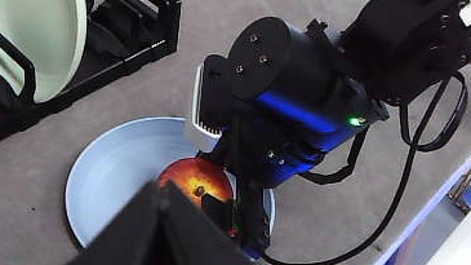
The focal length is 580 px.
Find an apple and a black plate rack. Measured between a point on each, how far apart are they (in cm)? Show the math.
Apple: at (199, 177), depth ≈ 47.0 cm
Black plate rack: at (133, 14), depth ≈ 71.0 cm
Gap in the image plane ≈ 17.0 cm
Depth gap = 71.0 - 47.0 = 24.0 cm
Distance = √(gap in the image plane² + depth gap²) = √(17.0² + 24.0²) = 29.4 cm
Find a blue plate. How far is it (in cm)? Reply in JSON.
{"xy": [130, 154], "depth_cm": 60.7}
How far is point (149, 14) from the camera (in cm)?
72.1
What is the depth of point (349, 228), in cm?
56.6
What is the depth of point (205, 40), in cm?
76.3
